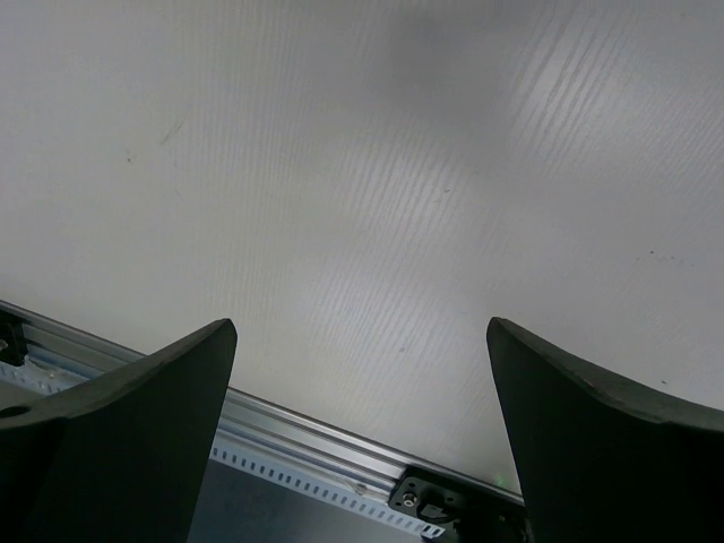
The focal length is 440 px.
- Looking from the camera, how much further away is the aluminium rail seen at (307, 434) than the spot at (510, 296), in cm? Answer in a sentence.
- That's about 13.5 centimetres.
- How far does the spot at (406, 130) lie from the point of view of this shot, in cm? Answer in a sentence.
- The depth is 25.7 centimetres.
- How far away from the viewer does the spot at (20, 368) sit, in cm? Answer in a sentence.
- The camera is 47.4 centimetres from the spot at (20, 368).
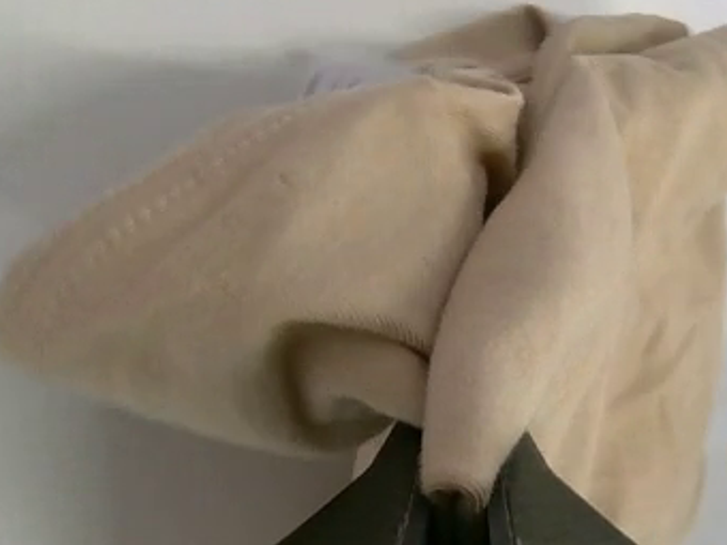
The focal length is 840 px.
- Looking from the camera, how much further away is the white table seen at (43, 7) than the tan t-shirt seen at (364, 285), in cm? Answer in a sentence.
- That's about 6.3 centimetres.
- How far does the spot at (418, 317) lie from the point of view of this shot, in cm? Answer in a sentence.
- The depth is 13.5 centimetres.
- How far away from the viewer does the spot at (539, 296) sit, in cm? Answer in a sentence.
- The camera is 12.6 centimetres from the spot at (539, 296).
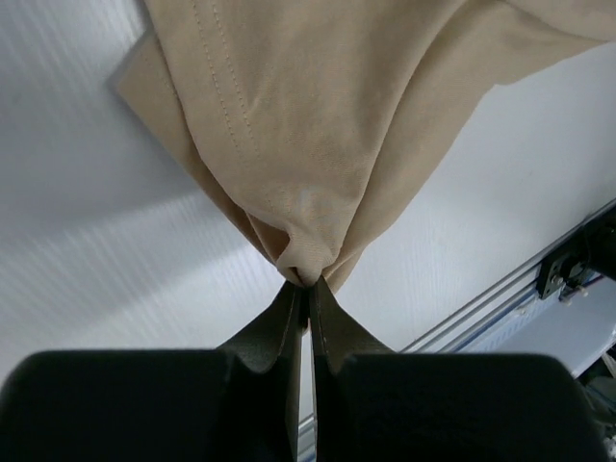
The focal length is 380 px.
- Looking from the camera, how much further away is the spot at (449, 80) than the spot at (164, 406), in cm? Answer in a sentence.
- That's about 17.0 centimetres.
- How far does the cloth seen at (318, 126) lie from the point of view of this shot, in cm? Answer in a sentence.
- The depth is 17.3 centimetres.
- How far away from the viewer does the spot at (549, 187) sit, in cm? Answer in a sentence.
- The camera is 34.2 centimetres from the spot at (549, 187).
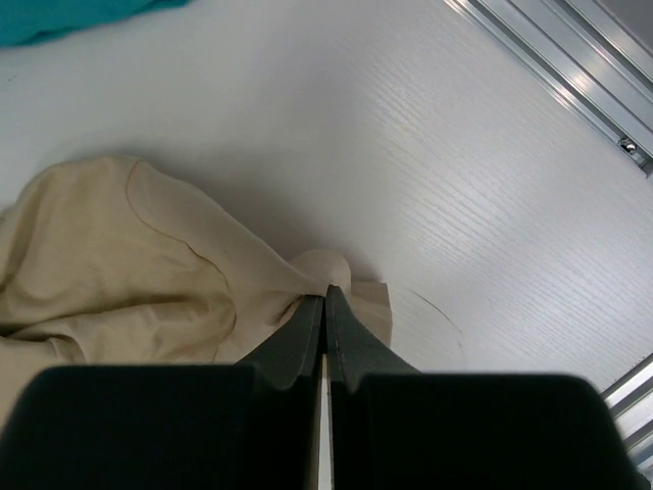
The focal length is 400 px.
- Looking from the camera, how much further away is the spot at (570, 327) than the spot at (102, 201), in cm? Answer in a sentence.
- That's about 4.6 centimetres.
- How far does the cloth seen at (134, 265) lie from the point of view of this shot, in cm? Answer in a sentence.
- The depth is 23.8 centimetres.
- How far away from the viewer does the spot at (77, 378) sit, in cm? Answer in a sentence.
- The camera is 3.3 centimetres from the spot at (77, 378).
